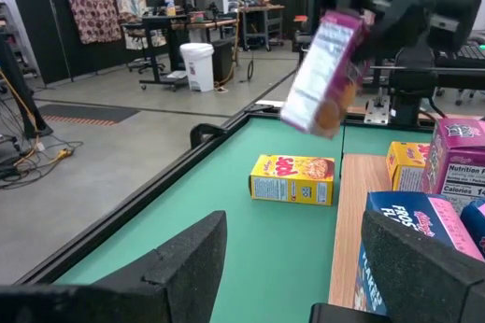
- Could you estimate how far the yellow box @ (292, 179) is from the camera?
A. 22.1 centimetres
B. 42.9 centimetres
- B.
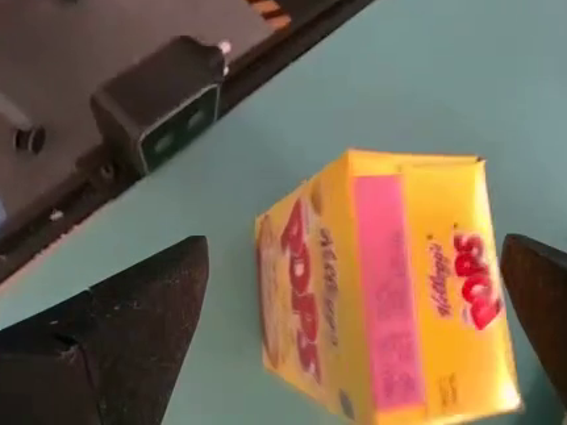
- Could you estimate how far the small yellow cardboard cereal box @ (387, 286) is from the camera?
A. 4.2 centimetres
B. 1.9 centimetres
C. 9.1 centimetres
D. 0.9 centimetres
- C.
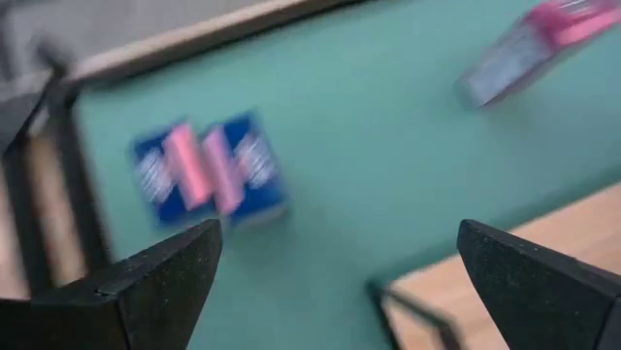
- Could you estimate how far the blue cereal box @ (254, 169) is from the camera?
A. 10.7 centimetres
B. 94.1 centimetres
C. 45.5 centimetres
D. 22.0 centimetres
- D.
